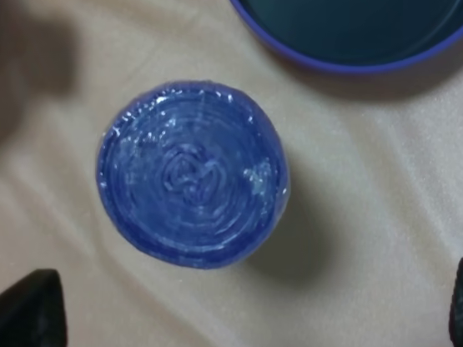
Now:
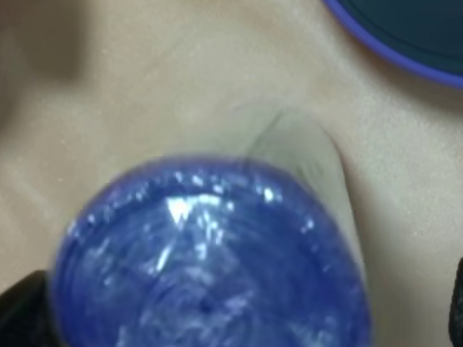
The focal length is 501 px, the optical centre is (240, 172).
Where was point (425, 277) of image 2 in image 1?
[340, 221]
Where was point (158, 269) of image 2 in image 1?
[164, 147]
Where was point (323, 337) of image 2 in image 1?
[261, 178]
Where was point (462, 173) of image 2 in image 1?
[355, 142]
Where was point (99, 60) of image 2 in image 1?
[87, 78]
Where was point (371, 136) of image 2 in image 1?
[290, 120]
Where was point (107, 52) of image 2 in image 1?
[92, 72]
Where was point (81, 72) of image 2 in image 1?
[73, 88]
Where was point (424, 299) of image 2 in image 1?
[341, 239]
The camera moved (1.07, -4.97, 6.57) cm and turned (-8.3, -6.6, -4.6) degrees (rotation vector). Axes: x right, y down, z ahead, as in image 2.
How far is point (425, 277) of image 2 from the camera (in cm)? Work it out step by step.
Same point in image 1: (340, 221)
Lens distortion: small
Corrected for the turn = (340, 221) rotated by (8.3, 6.6, 4.6) degrees = (400, 159)
Shift in y = 159 - 277 = -118 px
Pixels from centre = 159 - 172 = -13 px
Depth = (focal length * move down - pixels from centre * move ahead) / shift = (501 * (-4.97) - (-13) * 6.57) / (-118) = (-2489.97 - (-85.41)) / (-118) = -2404.56 / (-118) = 20.4 cm
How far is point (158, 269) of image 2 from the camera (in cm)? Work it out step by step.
Same point in image 1: (164, 147)
Lens distortion: small
Corrected for the turn = (164, 147) rotated by (8.3, 6.6, 4.6) degrees = (227, 70)
Shift in y = 70 - 269 = -199 px
Pixels from centre = 70 - 172 = -102 px
Depth = (focal length * move down - pixels from centre * move ahead) / shift = (501 * (-4.97) - (-102) * 6.57) / (-199) = (-2489.97 - (-670.14)) / (-199) = -1819.83 / (-199) = 9.1 cm
